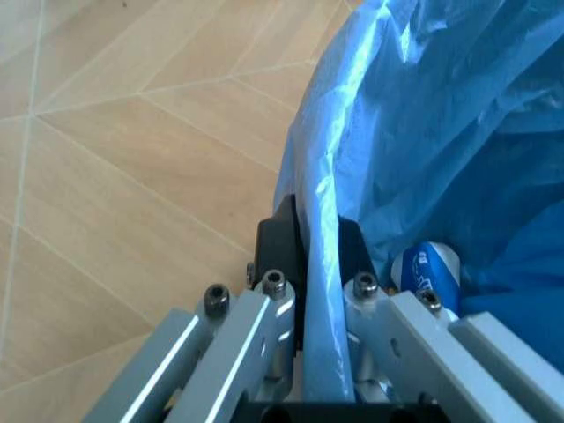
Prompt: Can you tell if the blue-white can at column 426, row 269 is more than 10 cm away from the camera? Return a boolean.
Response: true

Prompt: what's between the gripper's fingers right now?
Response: the gripper has the edge of a shiny blue plastic bag between its fingers.

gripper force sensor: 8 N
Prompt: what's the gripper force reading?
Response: the gripper force reading is 8 N.

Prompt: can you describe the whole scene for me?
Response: a metal gripper with black fingertips is at the edge of a shiny blue plastic bag, with a blue and white can-like object inside the bag. the floor on the left is light brown with a diagonal pattern and pale lines.

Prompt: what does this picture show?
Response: it shows a robot gripper at the rim of a blue plastic bag, above a light brown patterned floor.

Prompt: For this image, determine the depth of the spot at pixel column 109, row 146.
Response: 54.9 cm

